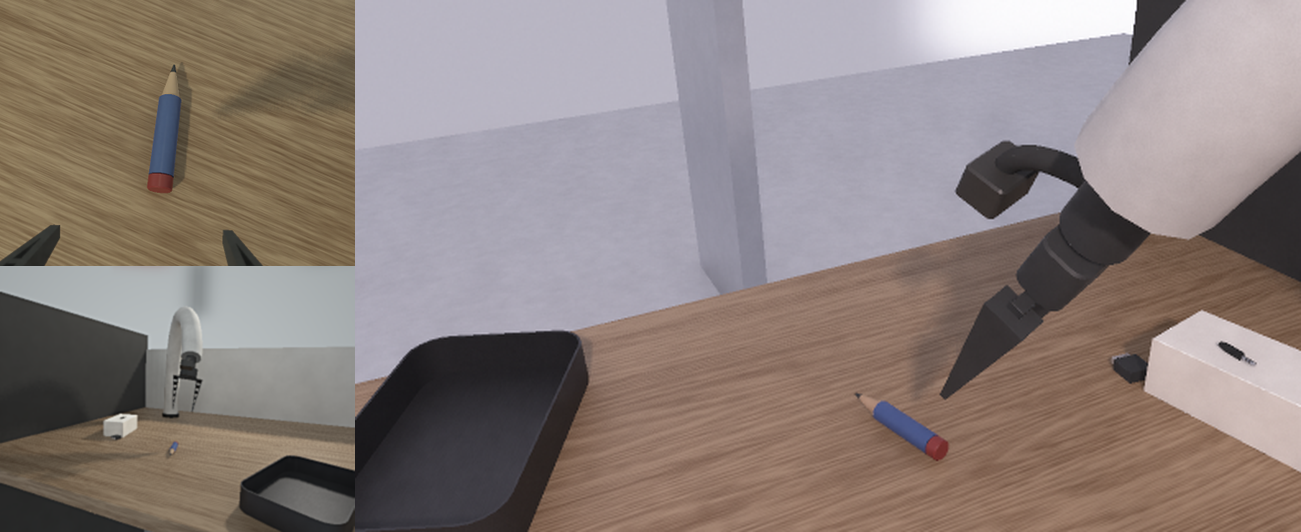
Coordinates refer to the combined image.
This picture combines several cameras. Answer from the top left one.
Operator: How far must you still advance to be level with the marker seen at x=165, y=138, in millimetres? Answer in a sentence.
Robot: The remaining forward travel before the fingers are even with the marker seen at x=165, y=138 is 120 mm.
